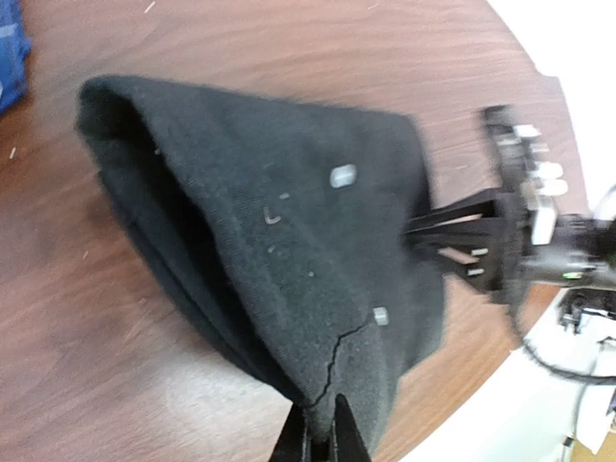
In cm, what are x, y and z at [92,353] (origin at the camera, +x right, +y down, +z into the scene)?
(-15.1, 7.6, 17.4)

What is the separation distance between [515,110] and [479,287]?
1.009 feet

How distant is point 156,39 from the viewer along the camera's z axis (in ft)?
0.61

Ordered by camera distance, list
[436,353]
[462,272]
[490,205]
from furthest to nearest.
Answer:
1. [436,353]
2. [462,272]
3. [490,205]

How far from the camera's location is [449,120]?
1.019ft

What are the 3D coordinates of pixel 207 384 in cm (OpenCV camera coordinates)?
(-7.9, 10.4, 21.0)

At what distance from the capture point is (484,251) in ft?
0.70

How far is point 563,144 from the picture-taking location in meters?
0.46

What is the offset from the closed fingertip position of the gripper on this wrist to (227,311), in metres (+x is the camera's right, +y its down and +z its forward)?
(-0.052, -0.013, 0.085)

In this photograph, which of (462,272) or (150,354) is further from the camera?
(462,272)

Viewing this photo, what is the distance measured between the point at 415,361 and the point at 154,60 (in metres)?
0.34

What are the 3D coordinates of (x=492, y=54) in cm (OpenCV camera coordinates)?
(24.7, -26.1, 35.6)

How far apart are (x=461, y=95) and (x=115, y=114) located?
342 millimetres

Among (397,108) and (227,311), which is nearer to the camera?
(227,311)

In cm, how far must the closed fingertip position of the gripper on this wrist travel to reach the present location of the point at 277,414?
16.8

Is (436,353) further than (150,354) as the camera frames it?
Yes

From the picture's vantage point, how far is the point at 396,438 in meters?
0.29

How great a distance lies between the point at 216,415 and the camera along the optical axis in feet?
0.70

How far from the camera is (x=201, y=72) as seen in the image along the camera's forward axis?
0.663ft

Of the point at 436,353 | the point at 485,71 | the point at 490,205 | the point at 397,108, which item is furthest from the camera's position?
the point at 485,71

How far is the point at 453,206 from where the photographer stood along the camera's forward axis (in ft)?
0.79

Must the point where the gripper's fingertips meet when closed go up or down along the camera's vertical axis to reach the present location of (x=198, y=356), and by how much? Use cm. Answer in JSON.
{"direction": "down", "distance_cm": 2.8}

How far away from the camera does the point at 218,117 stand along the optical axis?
175 millimetres

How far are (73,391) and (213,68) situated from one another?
252 millimetres

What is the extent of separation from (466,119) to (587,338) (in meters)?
0.64

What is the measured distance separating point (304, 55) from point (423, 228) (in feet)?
0.56

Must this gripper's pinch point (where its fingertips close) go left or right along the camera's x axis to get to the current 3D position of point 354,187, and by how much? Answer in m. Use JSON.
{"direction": "right", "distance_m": 0.028}
